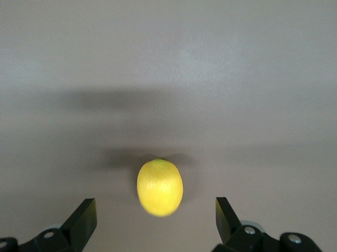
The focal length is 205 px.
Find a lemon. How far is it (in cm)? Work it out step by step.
Pixel: (159, 188)
Edges: (159, 158), (159, 217)
Size in the image = 217 - 158 = 59 px
Physical size ~ 8.1 cm
Distance = focal length * physical size / size in the image = 205 * 8.1 / 59 = 28.1 cm
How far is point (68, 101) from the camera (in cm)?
31.1
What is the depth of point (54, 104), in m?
0.311
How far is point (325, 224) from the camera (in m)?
0.370
